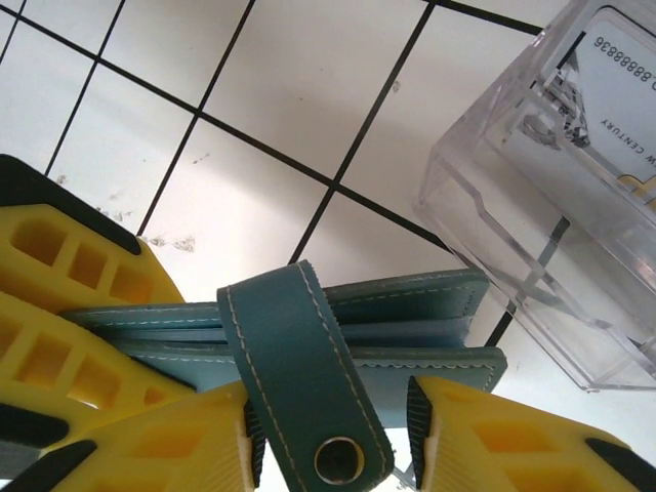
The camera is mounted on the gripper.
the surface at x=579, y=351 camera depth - 6.3 inches
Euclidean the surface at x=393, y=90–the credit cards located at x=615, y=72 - 4.0 inches
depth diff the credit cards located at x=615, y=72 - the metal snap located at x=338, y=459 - 1.4 inches
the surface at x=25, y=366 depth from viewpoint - 3.2 inches
